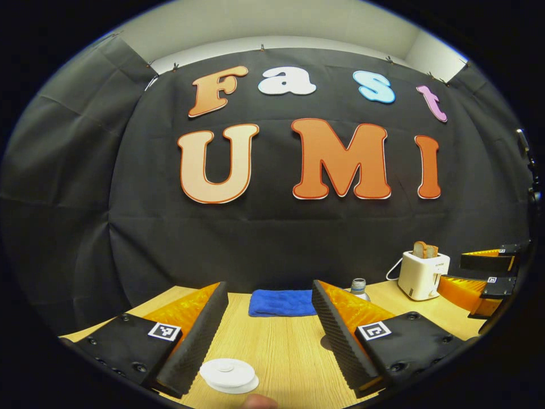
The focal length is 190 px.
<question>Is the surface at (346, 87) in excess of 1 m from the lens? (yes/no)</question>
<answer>no</answer>
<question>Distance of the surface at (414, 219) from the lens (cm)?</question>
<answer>54.9 cm from the camera.</answer>
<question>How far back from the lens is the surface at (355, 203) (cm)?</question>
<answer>It's 56.6 cm away.</answer>
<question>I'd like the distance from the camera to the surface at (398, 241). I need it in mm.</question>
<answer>The surface at (398, 241) sits about 562 mm away.</answer>
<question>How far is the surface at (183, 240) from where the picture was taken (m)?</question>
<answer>It's 0.624 m away.</answer>
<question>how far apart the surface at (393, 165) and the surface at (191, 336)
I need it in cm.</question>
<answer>They're about 72.7 cm apart.</answer>
